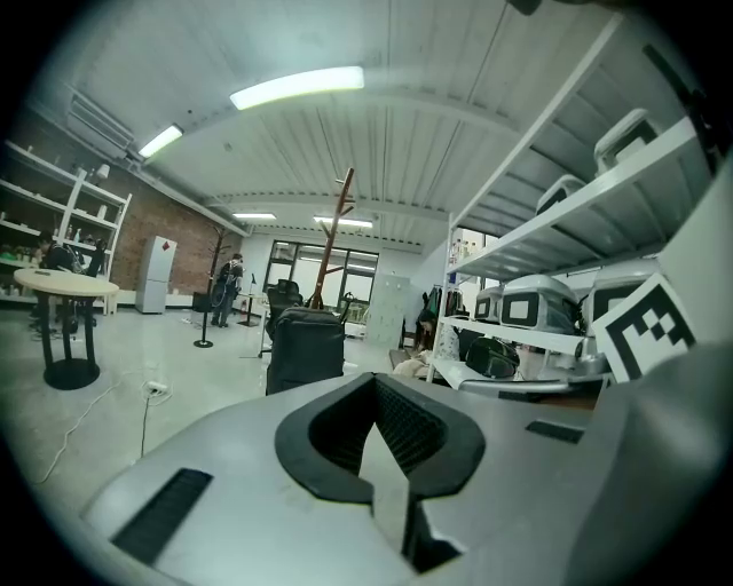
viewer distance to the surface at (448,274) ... 1.397 metres
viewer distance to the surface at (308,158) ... 2.068 metres
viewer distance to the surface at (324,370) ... 0.633 metres
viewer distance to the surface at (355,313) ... 4.645 metres
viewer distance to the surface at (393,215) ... 3.400 metres
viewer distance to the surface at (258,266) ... 4.618 metres
